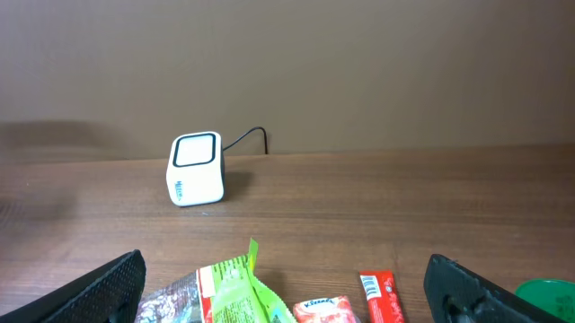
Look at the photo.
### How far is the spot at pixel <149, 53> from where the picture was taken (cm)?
58.5 centimeters.

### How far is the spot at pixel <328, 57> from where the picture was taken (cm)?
54.4 centimeters.

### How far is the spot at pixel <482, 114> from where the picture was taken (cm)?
55.7 centimeters.

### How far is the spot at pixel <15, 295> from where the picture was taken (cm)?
34.5 centimeters.

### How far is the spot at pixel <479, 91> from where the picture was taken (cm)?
53.7 centimeters.

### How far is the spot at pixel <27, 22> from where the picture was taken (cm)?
58.8 centimeters.

